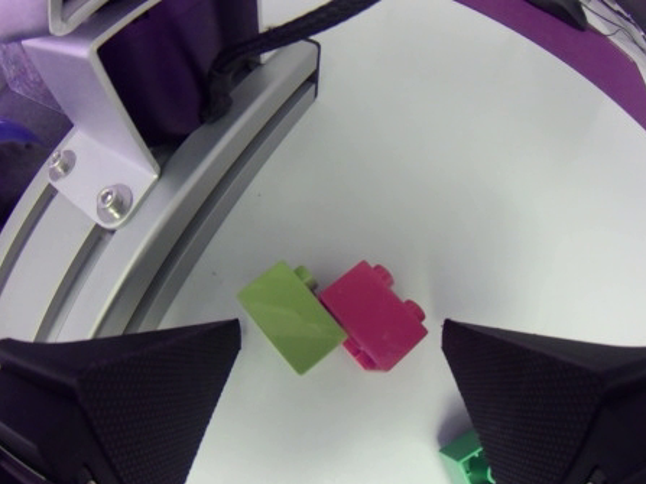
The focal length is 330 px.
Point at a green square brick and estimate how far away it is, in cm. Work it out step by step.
Pixel: (292, 318)
Edges: (263, 273), (324, 354)
Span in the image = √((324 − 263)² + (354 − 273)²) = 101 px
Physical span ≈ 3.0 cm
Depth = focal length × physical span ÷ span in the image = 330 × 3.0 ÷ 101 = 9.8 cm
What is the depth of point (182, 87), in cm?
8.6
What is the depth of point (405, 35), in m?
0.204
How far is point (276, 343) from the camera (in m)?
0.091
